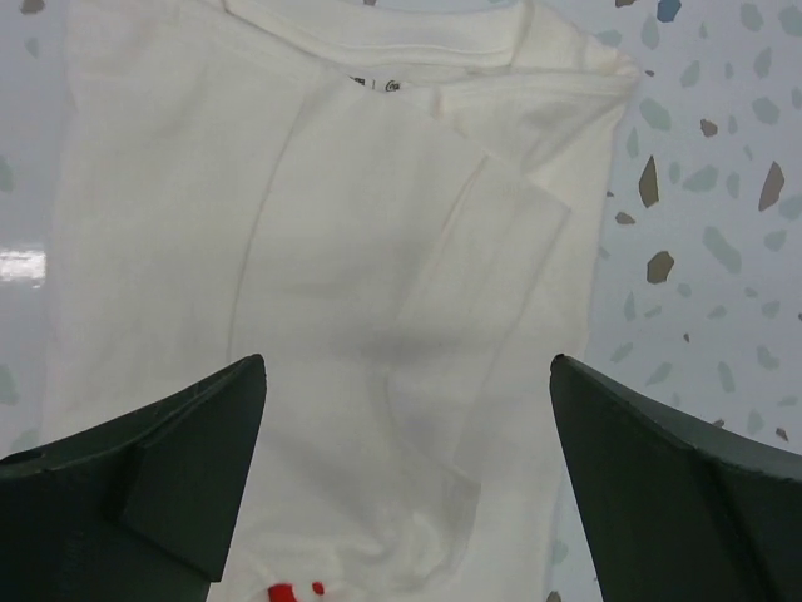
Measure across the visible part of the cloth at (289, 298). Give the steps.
Physical size: about 25.7 cm
Edges: (52, 291), (587, 309)
Size in pixels = sqrt((587 - 52)^2 + (309 - 291)^2) = 535 px
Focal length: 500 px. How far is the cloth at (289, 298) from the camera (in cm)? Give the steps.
Depth = focal length * physical size / size in pixels = 500 * 25.7 / 535 = 24.0 cm
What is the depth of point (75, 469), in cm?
6.7
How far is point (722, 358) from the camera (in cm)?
27.2
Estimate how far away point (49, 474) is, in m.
0.062
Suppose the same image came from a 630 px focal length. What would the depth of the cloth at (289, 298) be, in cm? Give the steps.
Depth = focal length * physical size / size in pixels = 630 * 25.7 / 535 = 30.3 cm
